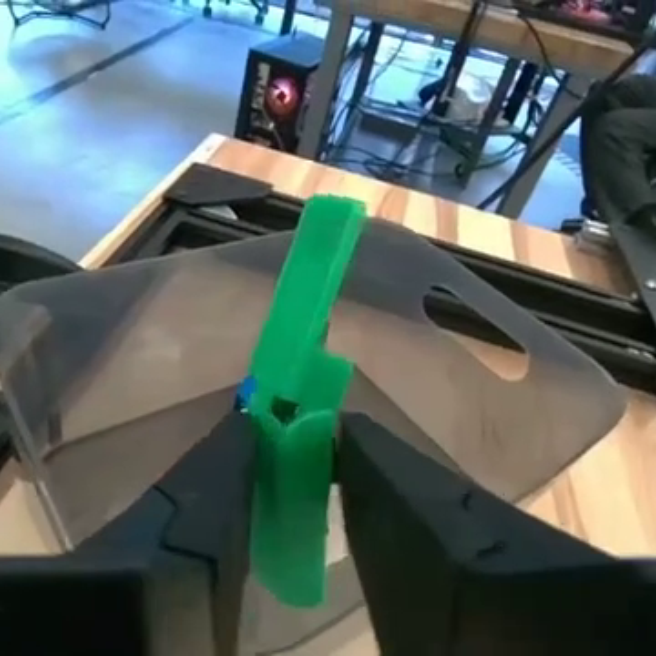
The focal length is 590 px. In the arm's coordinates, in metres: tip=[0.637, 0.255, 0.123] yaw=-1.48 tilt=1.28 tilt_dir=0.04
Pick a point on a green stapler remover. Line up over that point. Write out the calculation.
Green stapler remover: at (299, 410)
Spot straight below the gripper: (299, 436)
Gap right in the image: about -0.002 m
Gap up in the image: about -0.003 m
Image right, in the arm's axes = (cos(yaw), sin(yaw)) = (cos(-1.48), sin(-1.48)) = (0.091, -0.996)
Image up, in the arm's axes = (-sin(yaw), cos(yaw)) = (0.996, 0.091)
Move = gap right * image right + gap up * image up = -0.002 * (0.091, -0.996) + (-0.003) * (0.996, 0.091) = (-0.003, 0.002) m
Goal = tip + move = (0.637, 0.255) + (-0.003, 0.002) = (0.634, 0.257) m
Distance to move = sqrt((-0.003)^2 + 0.002^2) = 0.004 m
Lined up already (within 0.02 m)? 0.004 < 0.02, so yes
